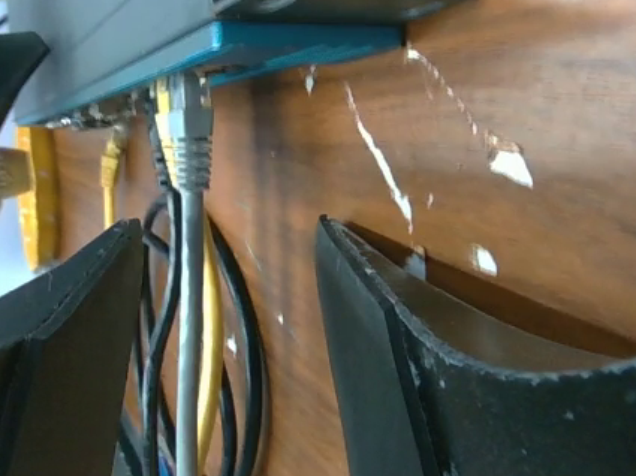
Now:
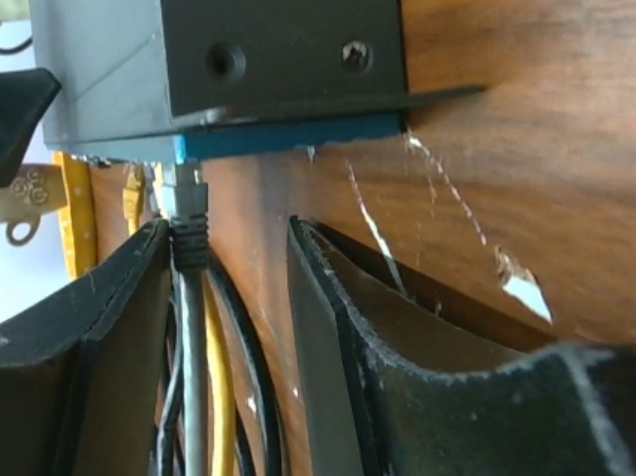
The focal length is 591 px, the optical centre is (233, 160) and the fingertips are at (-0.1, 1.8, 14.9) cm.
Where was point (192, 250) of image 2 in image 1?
[195, 170]
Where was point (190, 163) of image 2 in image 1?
[203, 81]
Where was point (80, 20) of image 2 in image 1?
out of view
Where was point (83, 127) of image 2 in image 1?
[81, 74]
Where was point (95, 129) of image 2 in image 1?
[99, 67]
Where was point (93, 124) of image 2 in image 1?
[97, 63]
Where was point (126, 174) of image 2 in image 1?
[107, 141]
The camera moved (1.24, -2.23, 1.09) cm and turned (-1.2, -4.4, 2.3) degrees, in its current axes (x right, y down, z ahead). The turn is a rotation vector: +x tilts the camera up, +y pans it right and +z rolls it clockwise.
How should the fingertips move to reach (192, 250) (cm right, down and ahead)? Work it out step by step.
In image 1: (195, 170)
Lens distortion: small
Corrected for the turn = (195, 170) rotated by (1.2, 4.4, -2.3) degrees = (241, 158)
Shift in y = 158 - 250 = -92 px
Pixels from centre = 158 - 160 = -2 px
Depth = (focal length * move down - pixels from centre * move ahead) / shift = (591 * (-2.23) - (-2) * 1.09) / (-92) = (-1317.93 - (-2.18)) / (-92) = -1315.75 / (-92) = 14.3 cm
Right of the camera = (x - centre x) * depth / focal length = (192 - 233) * 14.3 / 591 = -1.0 cm
Down from the camera = (y - centre y) * depth / focal length = (250 - 160) * 14.3 / 591 = 2.2 cm
Offset = (right, down, depth) - fingertips = (-1.0, 2.2, 14.3) - (-0.1, 1.8, 14.9) = (-0.9, 0.4, -0.6) cm
Is that point where the fingertips would close? yes
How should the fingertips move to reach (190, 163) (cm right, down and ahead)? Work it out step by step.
In image 1: (203, 81)
Lens distortion: small
Corrected for the turn = (203, 81) rotated by (1.2, 4.4, -2.3) degrees = (245, 69)
Shift in y = 69 - 163 = -94 px
Pixels from centre = 69 - 160 = -91 px
Depth = (focal length * move down - pixels from centre * move ahead) / shift = (591 * (-2.23) - (-91) * 1.09) / (-94) = (-1317.93 - (-99.19)) / (-94) = -1218.74 / (-94) = 13.0 cm
Right of the camera = (x - centre x) * depth / focal length = (190 - 233) * 13.0 / 591 = -0.9 cm
Down from the camera = (y - centre y) * depth / focal length = (163 - 160) * 13.0 / 591 = 0.1 cm
Offset = (right, down, depth) - fingertips = (-0.9, 0.1, 13.0) - (-0.1, 1.8, 14.9) = (-0.8, -1.7, -1.9) cm
Is that point where the fingertips would close? no
